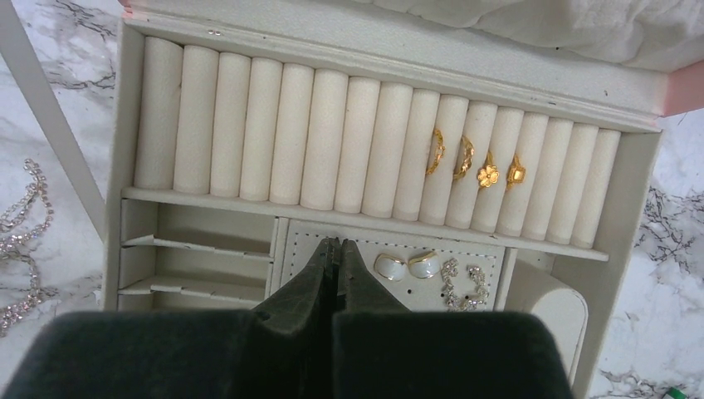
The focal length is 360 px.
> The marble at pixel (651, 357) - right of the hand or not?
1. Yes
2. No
1. Yes
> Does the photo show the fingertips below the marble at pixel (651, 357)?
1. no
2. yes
1. no
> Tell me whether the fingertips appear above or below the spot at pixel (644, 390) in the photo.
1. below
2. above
2. above
